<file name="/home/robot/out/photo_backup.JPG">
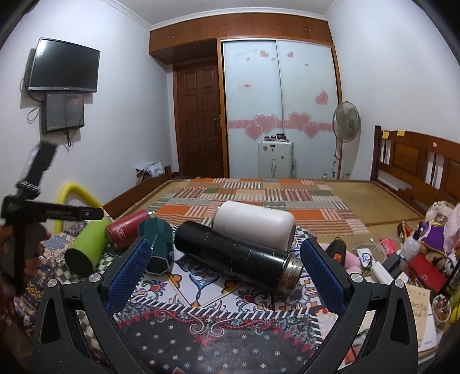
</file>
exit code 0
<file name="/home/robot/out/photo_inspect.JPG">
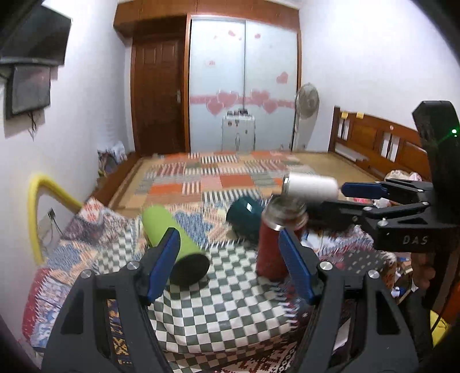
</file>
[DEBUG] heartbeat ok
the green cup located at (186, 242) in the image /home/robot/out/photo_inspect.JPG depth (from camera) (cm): 23.3
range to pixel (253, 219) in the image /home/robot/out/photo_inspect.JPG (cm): 29.5
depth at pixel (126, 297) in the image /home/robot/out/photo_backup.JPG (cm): 7.0
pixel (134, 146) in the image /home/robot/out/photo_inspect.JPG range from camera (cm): 254.5
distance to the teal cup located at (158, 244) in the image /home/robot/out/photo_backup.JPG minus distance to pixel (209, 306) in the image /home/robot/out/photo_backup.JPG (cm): 5.7
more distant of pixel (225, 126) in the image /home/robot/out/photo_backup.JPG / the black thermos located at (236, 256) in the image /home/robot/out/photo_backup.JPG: pixel (225, 126) in the image /home/robot/out/photo_backup.JPG
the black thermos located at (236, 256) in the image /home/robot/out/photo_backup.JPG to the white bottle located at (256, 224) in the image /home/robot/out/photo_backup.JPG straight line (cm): 6.5
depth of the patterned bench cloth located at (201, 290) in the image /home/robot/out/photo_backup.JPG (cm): 22.6
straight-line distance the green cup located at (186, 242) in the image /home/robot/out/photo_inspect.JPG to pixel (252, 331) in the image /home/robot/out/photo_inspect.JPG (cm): 15.3
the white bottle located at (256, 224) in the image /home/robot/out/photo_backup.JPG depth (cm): 26.8
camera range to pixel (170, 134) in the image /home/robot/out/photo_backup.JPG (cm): 279.4
